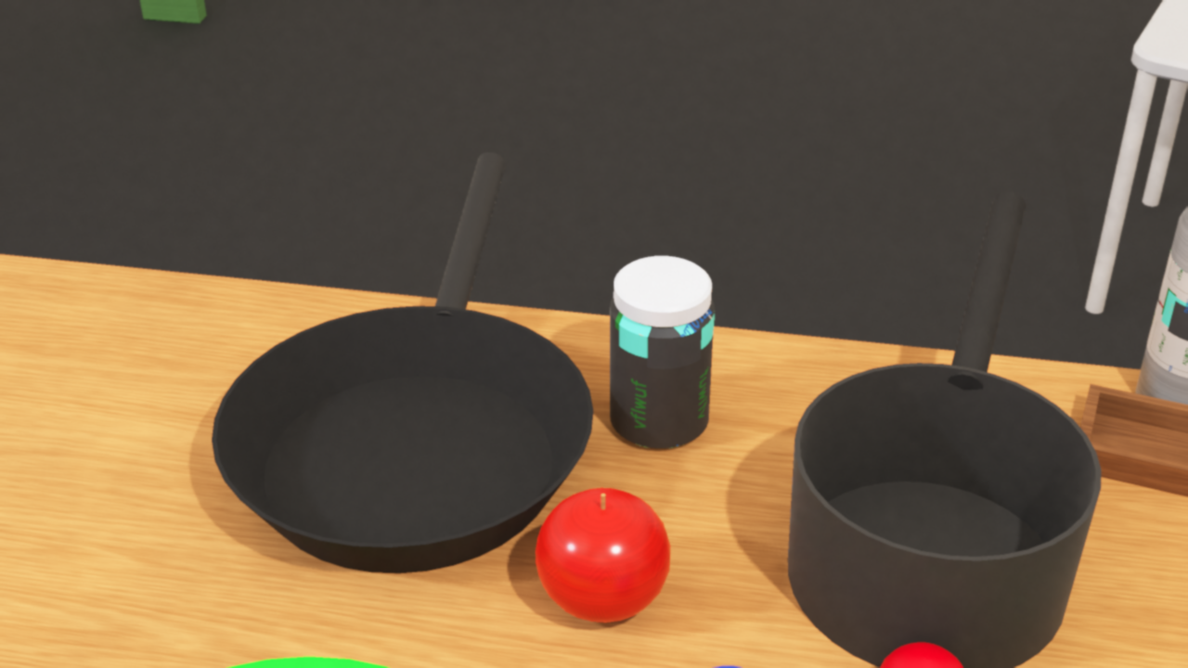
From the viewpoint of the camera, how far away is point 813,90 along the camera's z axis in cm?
318.5

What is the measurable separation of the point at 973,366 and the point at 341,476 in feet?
1.322

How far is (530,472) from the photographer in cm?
101.0

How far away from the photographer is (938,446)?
38.69 inches

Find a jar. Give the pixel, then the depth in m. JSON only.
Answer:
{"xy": [661, 352], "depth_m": 0.980}

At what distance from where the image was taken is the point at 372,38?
3388 millimetres

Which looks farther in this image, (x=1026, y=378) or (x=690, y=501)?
(x=1026, y=378)

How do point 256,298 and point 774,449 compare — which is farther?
point 256,298

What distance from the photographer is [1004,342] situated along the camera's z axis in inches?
97.99

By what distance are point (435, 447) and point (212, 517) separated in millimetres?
149

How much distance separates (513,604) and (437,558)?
0.053 m

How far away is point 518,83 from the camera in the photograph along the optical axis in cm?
321.4

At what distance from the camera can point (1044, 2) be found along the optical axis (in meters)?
3.522

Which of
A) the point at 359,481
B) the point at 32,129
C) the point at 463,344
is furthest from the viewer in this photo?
the point at 32,129

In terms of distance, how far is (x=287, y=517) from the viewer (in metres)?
0.977

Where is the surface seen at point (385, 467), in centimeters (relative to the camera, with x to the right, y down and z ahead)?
(-13.5, 8.6, 101.5)

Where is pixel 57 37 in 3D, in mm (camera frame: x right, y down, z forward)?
(-1164, -643, 3399)

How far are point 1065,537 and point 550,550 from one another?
0.279 metres
